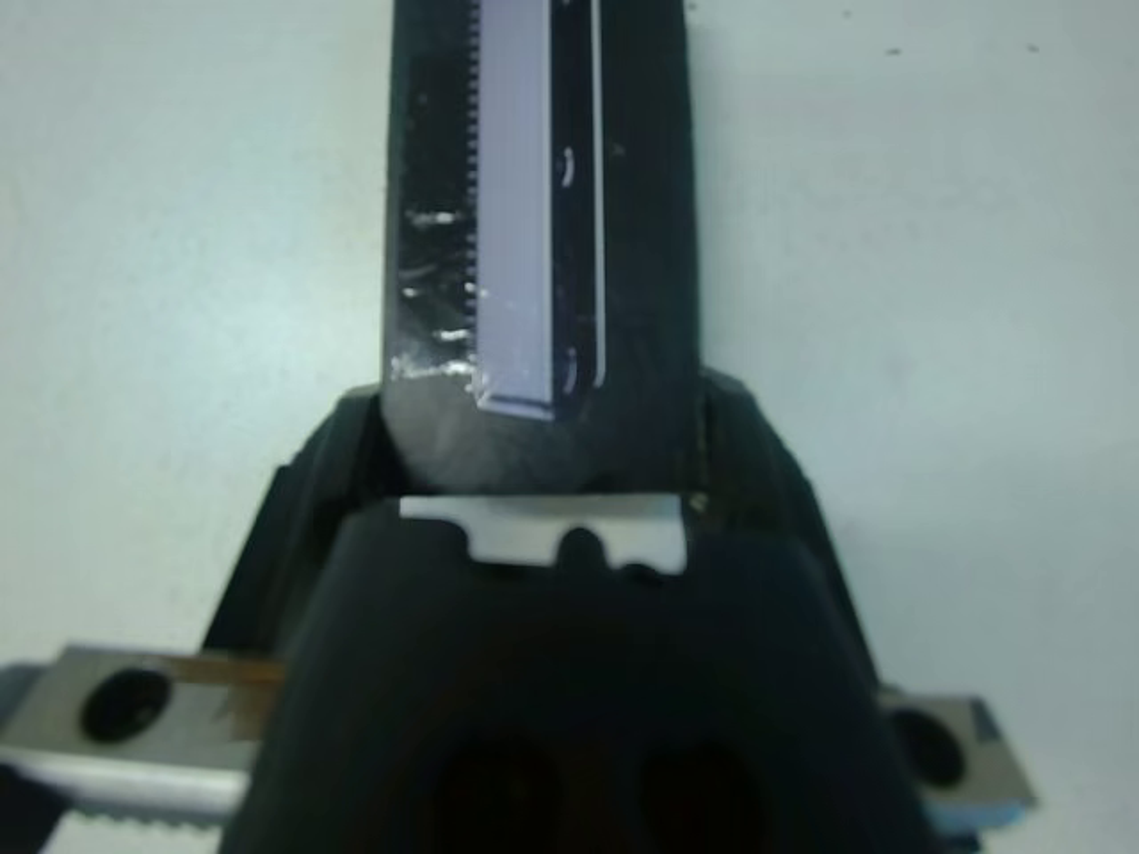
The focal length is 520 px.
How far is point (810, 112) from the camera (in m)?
0.135
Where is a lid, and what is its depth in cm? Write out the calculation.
Position in the image: (534, 214)
Endpoints: (388, 247), (694, 247)
Span in the image = 694 - 388 = 306 px
Real span ~ 5.8 cm
Depth = focal length * real span / span in the image = 520 * 5.8 / 306 = 9.9 cm
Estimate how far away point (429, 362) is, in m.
0.097
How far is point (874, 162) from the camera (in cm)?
13.5
